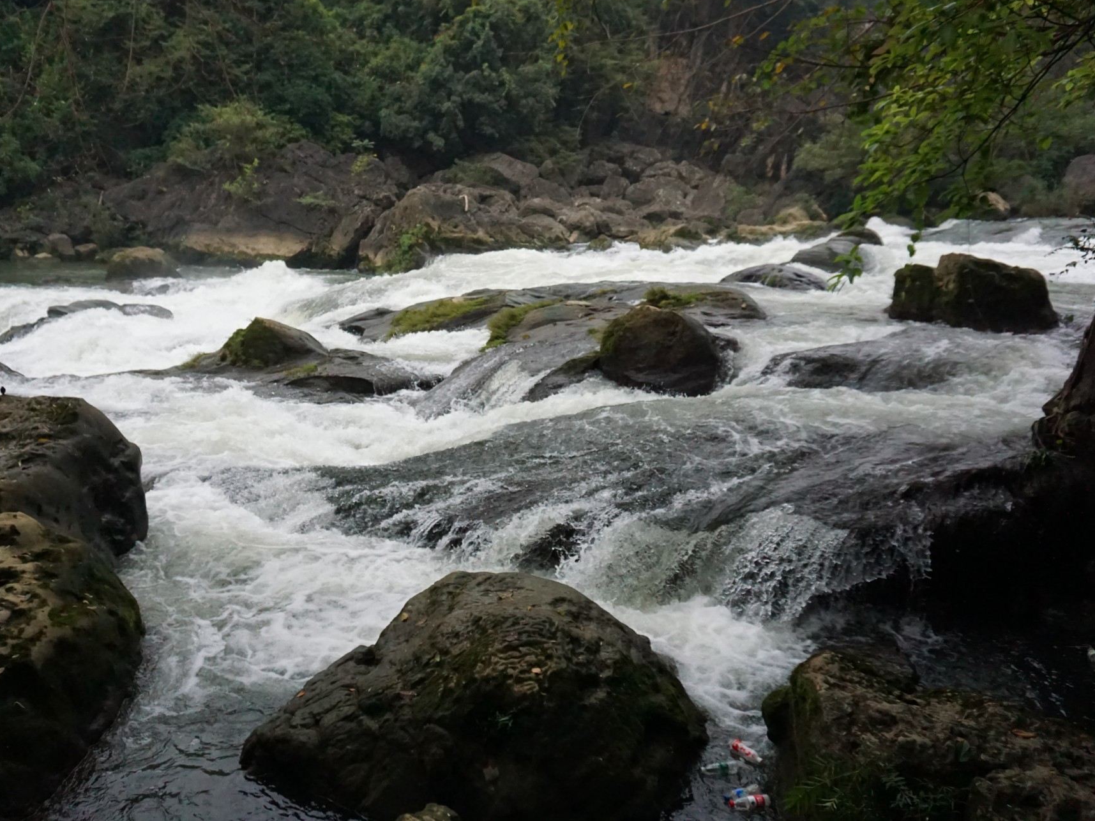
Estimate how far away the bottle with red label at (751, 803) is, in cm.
317.8
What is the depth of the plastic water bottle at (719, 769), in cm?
335.7
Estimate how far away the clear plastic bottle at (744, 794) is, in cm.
322.1
